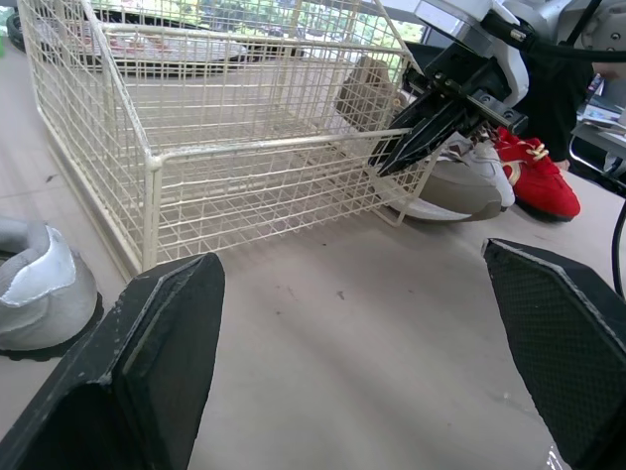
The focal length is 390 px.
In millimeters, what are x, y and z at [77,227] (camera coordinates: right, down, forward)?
(-152, -5, 252)

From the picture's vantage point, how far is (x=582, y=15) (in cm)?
25.2

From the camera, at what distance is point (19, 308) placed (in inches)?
6.51

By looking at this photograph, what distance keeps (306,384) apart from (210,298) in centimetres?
13.5

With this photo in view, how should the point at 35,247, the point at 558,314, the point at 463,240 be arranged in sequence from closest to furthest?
1. the point at 558,314
2. the point at 35,247
3. the point at 463,240

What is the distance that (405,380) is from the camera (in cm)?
22.4

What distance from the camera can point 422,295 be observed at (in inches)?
11.35

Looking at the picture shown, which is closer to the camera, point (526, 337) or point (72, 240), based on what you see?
point (526, 337)

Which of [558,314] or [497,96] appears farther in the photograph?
[497,96]

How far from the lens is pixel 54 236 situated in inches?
7.21

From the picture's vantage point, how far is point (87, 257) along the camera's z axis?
9.25 inches

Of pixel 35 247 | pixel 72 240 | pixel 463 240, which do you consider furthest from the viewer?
pixel 463 240

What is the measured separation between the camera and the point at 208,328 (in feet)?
0.28

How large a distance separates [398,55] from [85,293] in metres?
0.28

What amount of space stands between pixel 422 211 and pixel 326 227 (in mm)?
97

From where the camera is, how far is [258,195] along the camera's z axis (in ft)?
1.10

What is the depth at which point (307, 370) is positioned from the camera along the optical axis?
8.42 inches

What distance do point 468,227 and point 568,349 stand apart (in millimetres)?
345

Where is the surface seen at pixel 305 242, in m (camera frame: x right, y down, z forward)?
(-0.006, 0.006, 0.304)

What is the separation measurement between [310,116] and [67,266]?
0.33 meters

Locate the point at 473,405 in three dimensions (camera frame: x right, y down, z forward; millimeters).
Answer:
(92, 97, 220)

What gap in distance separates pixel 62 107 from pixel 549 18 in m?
0.33

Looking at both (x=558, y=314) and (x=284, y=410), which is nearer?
(x=558, y=314)
